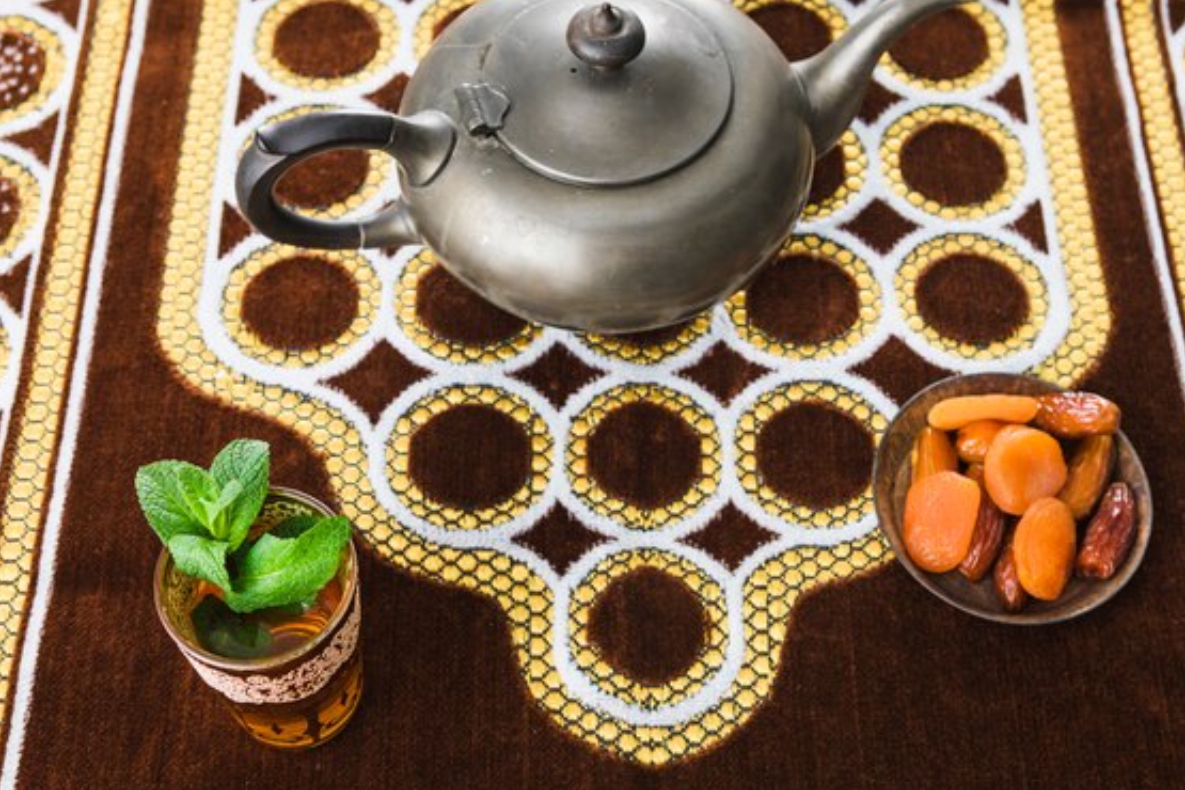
The true length of the dried fruit at (x=983, y=411), not its pixel size, is 4.4 cm.
The bowl of dried fruit at (x=1013, y=496) is approximately 11.2 cm in width.
The breadth of the wooden bowl at (x=983, y=590) is about 11.2 cm.
The camera is separated from the teapot lid by 68.7 cm.
The dried fruit at (x=983, y=411) lies at a distance from the fresh mint sprig at (x=227, y=524) of about 30.0 cm.
